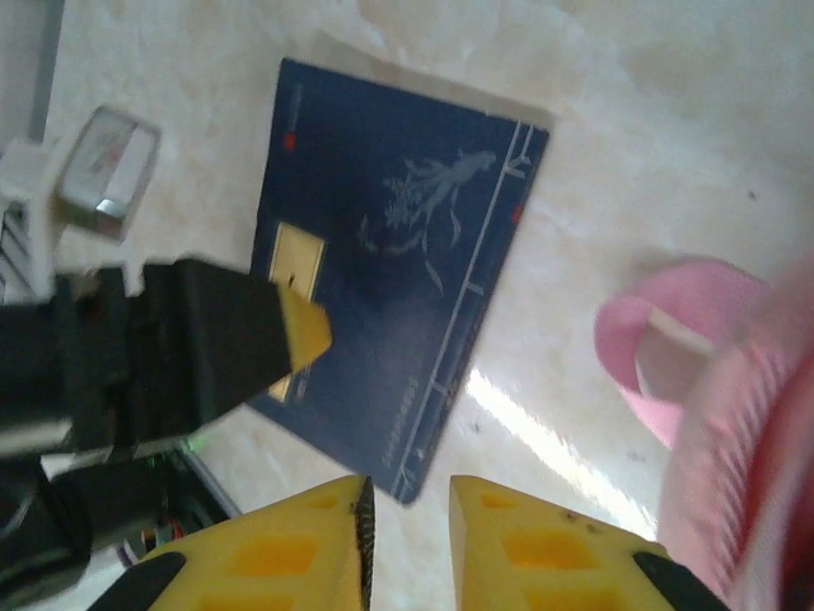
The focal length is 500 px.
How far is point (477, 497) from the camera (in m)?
0.083
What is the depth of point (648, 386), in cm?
18.8
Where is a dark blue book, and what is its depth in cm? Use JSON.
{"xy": [397, 187], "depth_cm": 22.7}
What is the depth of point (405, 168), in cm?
22.4
